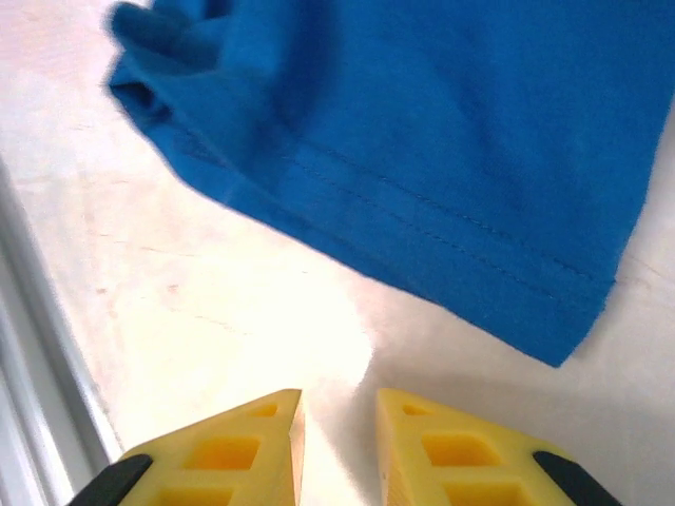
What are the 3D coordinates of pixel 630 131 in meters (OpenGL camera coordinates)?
(0.058, 0.024, -0.080)

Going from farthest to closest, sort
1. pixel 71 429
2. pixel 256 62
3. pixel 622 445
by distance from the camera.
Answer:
1. pixel 71 429
2. pixel 256 62
3. pixel 622 445

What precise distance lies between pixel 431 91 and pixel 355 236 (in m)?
0.038

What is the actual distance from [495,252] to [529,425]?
3.9 centimetres

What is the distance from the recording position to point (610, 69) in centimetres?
8.0

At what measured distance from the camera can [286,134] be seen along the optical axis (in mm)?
108

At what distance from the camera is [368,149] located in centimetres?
10.0

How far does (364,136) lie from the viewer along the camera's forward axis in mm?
101

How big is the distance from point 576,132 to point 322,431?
0.093m

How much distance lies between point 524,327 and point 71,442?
0.166m

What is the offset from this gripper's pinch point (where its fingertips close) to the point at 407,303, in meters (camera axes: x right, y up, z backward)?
(0.017, 0.023, -0.010)

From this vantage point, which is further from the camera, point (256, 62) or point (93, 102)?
point (93, 102)

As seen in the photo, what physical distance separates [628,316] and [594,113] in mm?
41

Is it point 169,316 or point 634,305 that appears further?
point 169,316

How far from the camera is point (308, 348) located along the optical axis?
4.50 inches

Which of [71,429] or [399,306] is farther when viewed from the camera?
[71,429]

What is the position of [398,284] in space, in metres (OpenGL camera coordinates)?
(0.016, -0.007, -0.102)

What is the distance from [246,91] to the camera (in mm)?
106

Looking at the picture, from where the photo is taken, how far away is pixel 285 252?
119 mm

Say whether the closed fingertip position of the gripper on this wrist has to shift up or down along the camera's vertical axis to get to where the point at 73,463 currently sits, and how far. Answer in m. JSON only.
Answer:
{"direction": "down", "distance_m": 0.043}

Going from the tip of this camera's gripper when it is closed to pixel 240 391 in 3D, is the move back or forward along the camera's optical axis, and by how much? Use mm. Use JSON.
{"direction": "forward", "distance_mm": 30}

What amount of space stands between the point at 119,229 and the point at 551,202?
0.458 ft

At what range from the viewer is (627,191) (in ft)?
0.264

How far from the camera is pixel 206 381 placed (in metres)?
0.129

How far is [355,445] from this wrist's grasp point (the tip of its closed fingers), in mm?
20

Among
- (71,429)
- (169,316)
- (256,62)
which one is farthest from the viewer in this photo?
(71,429)

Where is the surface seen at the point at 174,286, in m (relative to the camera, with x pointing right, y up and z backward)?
(-0.052, -0.011, -0.137)
